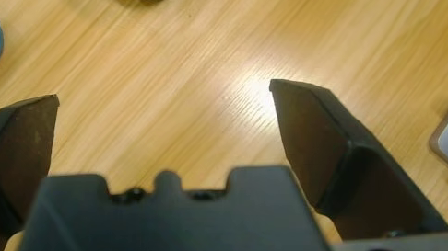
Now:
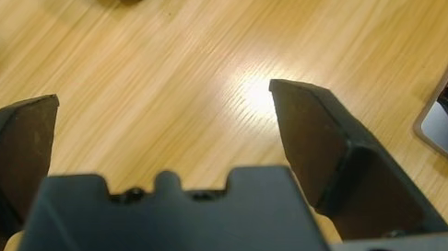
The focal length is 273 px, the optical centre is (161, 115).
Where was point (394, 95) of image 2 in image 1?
[413, 108]
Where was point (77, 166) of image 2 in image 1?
[91, 167]
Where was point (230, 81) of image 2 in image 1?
[249, 87]
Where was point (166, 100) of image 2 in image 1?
[183, 104]
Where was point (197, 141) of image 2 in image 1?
[213, 146]
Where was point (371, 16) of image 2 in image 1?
[394, 27]
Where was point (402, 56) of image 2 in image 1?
[422, 69]
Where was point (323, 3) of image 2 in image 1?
[345, 11]
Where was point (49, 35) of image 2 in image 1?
[66, 32]
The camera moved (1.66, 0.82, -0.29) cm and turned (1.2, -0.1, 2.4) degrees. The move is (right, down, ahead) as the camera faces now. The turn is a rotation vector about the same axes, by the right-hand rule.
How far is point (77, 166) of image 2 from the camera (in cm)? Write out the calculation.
Same point in image 1: (91, 167)
Lens distortion: small
Corrected for the turn = (91, 167) rotated by (-1.2, 0.1, -2.4) degrees = (94, 176)
Parallax in x = 94 - 77 = 17 px
Pixels from centre = 94 - 161 = -67 px
Depth = (focal length · move right - pixels from centre · move ahead) / parallax = (273 · 1.66 - (-67) · (-0.29)) / 17 = (453.18 - 19.43) / 17 = 433.75 / 17 = 25.5 cm
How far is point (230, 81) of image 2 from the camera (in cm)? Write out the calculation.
Same point in image 1: (249, 87)
Lens distortion: small
Corrected for the turn = (249, 87) rotated by (-1.2, 0.1, -2.4) degrees = (248, 89)
Parallax in x = 248 - 230 = 18 px
Pixels from centre = 248 - 161 = 87 px
Depth = (focal length · move right - pixels from centre · move ahead) / parallax = (273 · 1.66 - 87 · (-0.29)) / 18 = (453.18 - (-25.23)) / 18 = 478.41 / 18 = 26.6 cm
